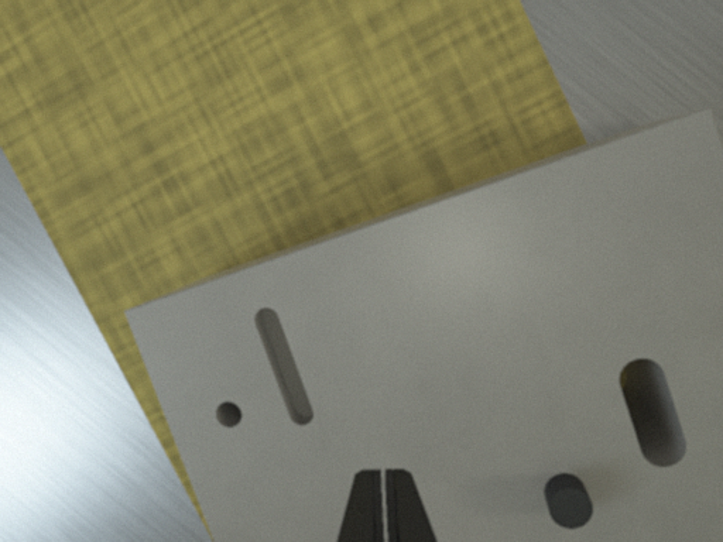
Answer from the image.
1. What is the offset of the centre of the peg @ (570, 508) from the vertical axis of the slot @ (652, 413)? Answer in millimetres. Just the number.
40
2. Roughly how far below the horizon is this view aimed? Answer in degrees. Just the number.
79
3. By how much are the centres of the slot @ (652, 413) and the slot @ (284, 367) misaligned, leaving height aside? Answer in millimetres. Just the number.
124
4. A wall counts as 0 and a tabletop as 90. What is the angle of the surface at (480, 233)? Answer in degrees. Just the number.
90
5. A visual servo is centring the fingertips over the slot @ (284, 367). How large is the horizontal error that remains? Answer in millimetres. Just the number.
43
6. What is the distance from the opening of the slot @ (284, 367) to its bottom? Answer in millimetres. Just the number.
9
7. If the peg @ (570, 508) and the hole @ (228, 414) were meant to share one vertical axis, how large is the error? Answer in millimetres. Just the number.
119
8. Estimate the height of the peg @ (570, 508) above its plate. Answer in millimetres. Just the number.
11
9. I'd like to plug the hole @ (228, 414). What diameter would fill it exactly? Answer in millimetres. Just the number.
10
